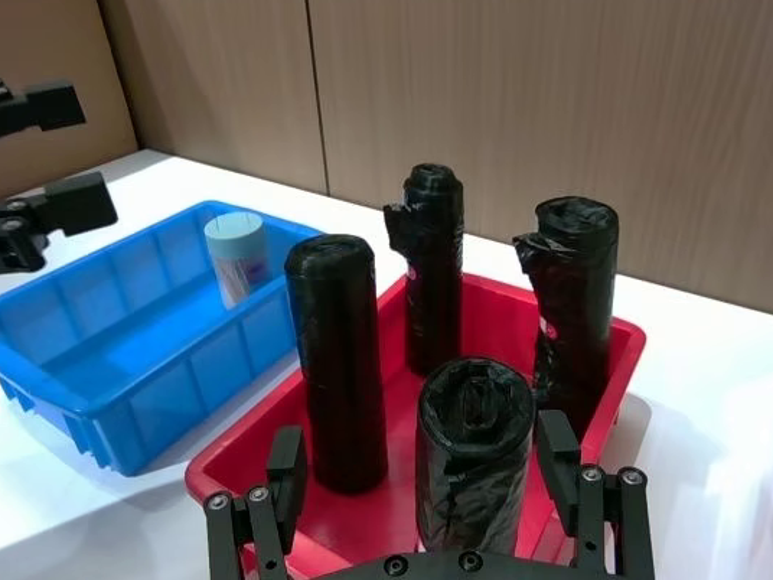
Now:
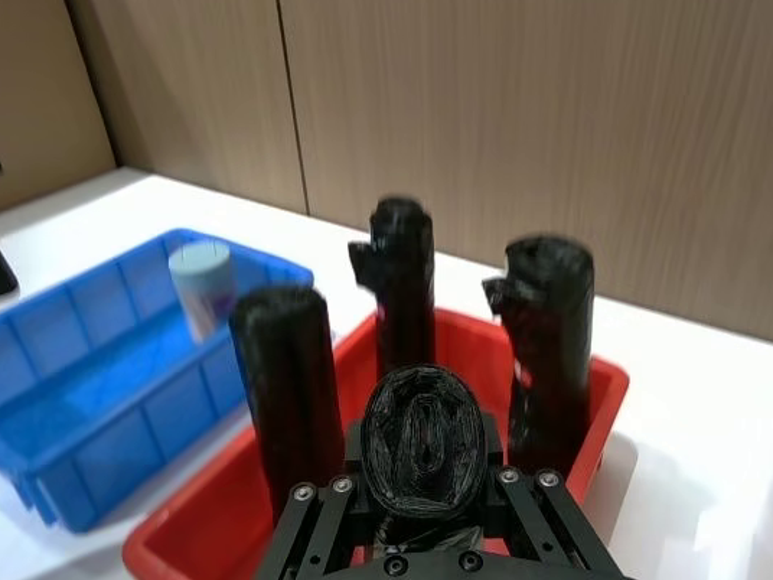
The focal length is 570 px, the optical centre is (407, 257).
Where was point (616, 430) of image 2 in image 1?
[632, 390]
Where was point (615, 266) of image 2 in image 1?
[627, 241]
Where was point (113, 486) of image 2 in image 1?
[160, 433]
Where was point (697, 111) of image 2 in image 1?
[710, 91]
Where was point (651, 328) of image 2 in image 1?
[662, 300]
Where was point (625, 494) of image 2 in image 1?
[640, 446]
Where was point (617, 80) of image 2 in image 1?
[635, 60]
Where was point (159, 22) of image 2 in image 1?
[186, 5]
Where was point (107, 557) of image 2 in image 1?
[157, 495]
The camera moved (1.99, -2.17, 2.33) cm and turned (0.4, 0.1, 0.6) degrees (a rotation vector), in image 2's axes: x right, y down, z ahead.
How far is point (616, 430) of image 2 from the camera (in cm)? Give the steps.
Match in image 1: (632, 390)
Lens distortion: small
With the camera's turn undone = (632, 390) rotated by (-0.4, -0.1, -0.6) degrees = (633, 392)
Disparity in y = 392 − 430 = -38 px
Pixels from centre = 392 − 257 = 135 px
Depth = (focal length × move down − pixels from centre × move ahead) ÷ disparity = (570 × (-2.17) − 135 × 2.33) ÷ (-38) = (-1236.9 − 314.55) ÷ (-38) = -1551.45 ÷ (-38) = 40.8 cm
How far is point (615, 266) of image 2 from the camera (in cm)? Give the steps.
Match in image 1: (627, 241)
Lens distortion: small
With the camera's turn undone = (627, 241) rotated by (-0.4, -0.1, -0.6) degrees = (626, 243)
Disparity in y = 243 − 266 = -23 px
Pixels from centre = 243 − 257 = -14 px
Depth = (focal length × move down − pixels from centre × move ahead) ÷ disparity = (570 × (-2.17) − (-14) × 2.33) ÷ (-23) = (-1236.9 − (-32.62)) ÷ (-23) = -1204.28 ÷ (-23) = 52.4 cm
